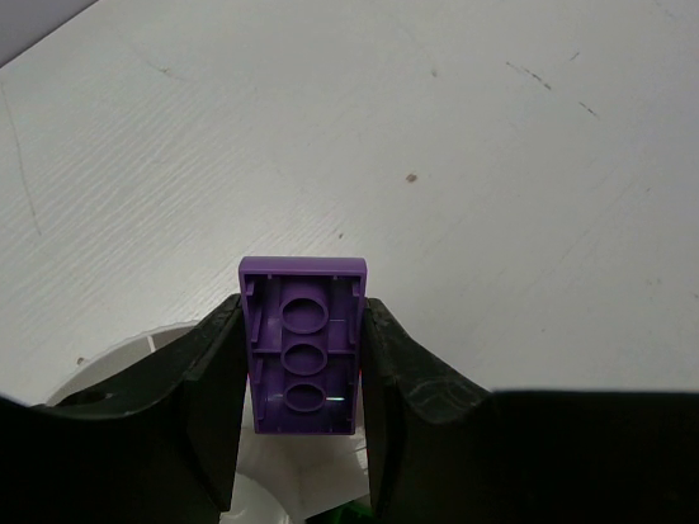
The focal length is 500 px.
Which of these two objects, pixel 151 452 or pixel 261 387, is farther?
pixel 261 387

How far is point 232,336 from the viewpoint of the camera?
0.379ft

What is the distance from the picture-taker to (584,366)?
0.283 metres

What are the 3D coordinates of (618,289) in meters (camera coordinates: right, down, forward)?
(0.156, 0.016, 0.295)

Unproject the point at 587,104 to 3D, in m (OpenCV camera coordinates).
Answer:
(0.152, -0.101, 0.322)

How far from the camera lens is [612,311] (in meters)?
0.292

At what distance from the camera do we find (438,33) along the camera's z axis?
1.052ft

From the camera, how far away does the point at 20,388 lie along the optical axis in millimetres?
244

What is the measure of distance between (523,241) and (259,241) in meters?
0.153

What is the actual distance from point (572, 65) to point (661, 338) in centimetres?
17.8

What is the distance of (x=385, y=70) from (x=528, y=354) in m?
0.189

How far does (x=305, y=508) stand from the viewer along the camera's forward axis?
163 millimetres

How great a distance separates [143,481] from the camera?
0.061 metres

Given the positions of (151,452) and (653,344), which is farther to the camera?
(653,344)

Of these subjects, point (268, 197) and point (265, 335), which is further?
point (268, 197)

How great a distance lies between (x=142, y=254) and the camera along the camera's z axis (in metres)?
0.266

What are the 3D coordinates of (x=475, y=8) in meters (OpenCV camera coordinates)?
(0.083, -0.168, 0.329)

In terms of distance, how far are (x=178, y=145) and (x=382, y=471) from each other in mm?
244

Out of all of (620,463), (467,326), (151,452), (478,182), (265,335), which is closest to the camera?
(620,463)

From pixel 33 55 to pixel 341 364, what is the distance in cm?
27.9

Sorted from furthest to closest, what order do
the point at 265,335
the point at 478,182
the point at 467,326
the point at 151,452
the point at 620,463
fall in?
the point at 478,182 → the point at 467,326 → the point at 265,335 → the point at 151,452 → the point at 620,463

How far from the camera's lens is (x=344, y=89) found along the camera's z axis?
0.304m

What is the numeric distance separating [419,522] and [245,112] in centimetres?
26.7
